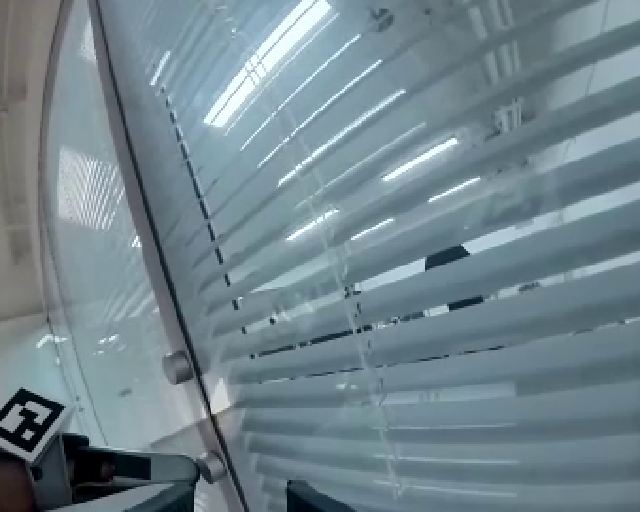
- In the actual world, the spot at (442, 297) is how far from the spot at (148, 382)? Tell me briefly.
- About 16.6 inches.
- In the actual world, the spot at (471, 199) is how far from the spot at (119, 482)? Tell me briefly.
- About 11.7 inches.
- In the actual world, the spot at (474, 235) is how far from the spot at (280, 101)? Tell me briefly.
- About 5.8 inches.
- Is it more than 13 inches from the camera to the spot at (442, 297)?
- No.
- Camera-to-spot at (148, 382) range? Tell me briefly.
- 13.9 inches.
